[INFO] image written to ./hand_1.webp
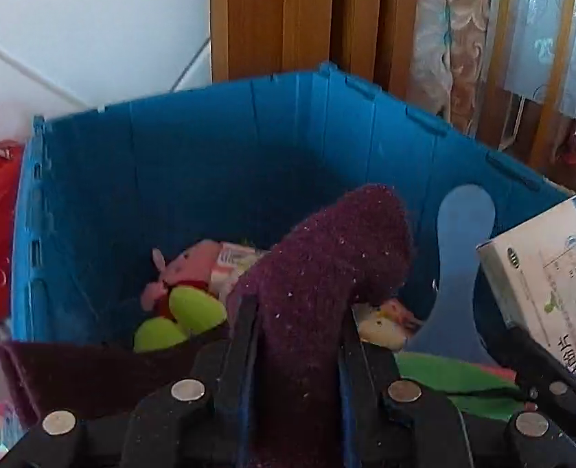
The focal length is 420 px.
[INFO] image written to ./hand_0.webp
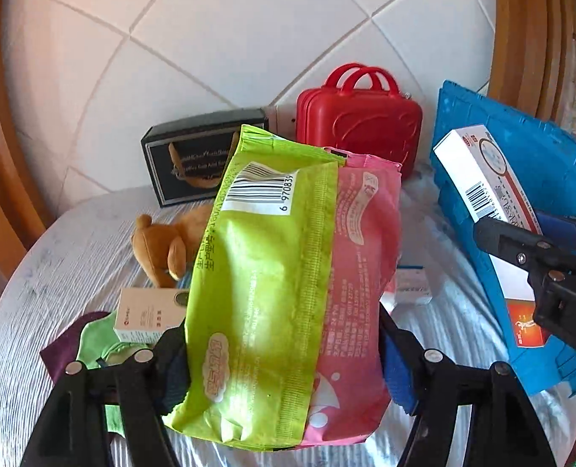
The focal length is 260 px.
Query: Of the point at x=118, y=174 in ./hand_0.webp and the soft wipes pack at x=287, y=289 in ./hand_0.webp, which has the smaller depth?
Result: The soft wipes pack at x=287, y=289 in ./hand_0.webp
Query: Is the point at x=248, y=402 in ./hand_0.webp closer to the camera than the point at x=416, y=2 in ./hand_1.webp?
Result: Yes
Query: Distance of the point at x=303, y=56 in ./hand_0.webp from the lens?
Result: Approximately 500 millimeters
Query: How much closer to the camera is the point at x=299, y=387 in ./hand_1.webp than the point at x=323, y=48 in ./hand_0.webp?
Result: 393 millimeters
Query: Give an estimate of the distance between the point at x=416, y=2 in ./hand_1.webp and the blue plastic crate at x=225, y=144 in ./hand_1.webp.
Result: Approximately 603 millimeters
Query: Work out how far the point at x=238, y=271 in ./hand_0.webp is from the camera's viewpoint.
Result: Approximately 85 millimeters
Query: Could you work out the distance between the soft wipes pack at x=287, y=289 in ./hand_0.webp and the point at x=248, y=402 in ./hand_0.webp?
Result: Approximately 41 millimeters
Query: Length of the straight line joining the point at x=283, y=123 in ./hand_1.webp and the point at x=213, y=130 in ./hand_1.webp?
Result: Approximately 101 millimeters
